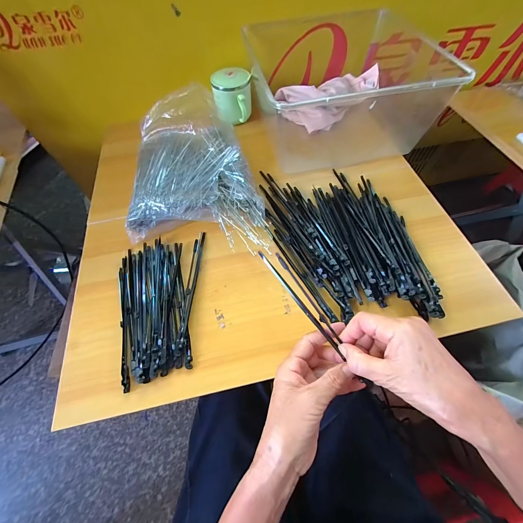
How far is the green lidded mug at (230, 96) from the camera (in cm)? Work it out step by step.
Endpoints: (233, 67), (233, 125)
True size ≈ 12.0 cm
Size in pixels = 125 - 67 = 58 px
Focal length ≈ 240 px
Depth = focal length × true size / size in pixels = 240 × 12.0 / 58 = 49.7 cm
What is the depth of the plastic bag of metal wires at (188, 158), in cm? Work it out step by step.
Endpoints: (158, 101), (268, 249)
True size ≈ 31.2 cm
Size in pixels = √((268 - 158)² + (249 - 101)²) = 184 px
Depth = focal length × true size / size in pixels = 240 × 31.2 / 184 = 40.7 cm
